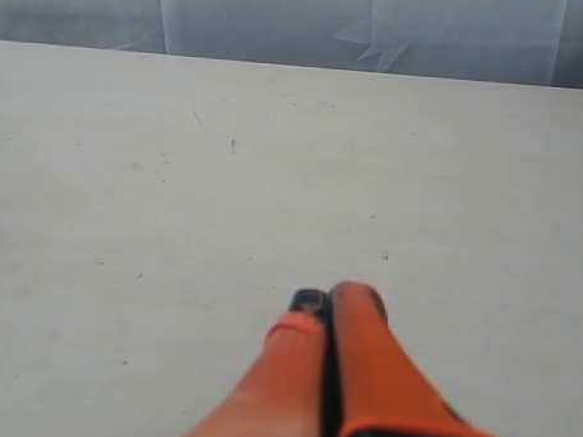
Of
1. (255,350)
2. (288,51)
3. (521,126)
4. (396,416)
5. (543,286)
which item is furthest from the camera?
(288,51)

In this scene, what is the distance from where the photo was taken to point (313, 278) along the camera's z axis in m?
0.402

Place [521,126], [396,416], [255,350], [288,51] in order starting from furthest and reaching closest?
[288,51]
[521,126]
[255,350]
[396,416]

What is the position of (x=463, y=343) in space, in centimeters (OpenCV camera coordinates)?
(9.9, 7.2, 36.3)

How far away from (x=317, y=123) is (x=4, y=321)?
1.002ft

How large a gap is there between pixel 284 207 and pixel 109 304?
0.142m

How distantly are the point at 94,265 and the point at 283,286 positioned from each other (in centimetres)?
11.8

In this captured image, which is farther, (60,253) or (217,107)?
(217,107)

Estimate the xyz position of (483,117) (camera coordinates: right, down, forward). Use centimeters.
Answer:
(18.6, -9.8, 58.9)

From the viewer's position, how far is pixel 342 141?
0.541 m

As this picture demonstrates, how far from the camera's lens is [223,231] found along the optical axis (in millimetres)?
436

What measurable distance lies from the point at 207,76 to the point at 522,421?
444 millimetres

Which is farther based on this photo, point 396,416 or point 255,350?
point 255,350

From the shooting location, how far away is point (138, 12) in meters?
0.732

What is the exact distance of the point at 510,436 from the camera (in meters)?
0.316

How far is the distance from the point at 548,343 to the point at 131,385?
0.233m

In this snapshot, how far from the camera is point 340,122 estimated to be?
570 millimetres

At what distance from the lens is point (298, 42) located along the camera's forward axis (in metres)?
0.731

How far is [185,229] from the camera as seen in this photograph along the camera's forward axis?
43.6cm

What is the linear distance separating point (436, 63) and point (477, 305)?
1.375 feet

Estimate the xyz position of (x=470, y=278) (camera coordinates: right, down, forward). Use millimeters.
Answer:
(117, 39, 407)

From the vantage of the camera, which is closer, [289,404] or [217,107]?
[289,404]

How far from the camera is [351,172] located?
1.644 ft
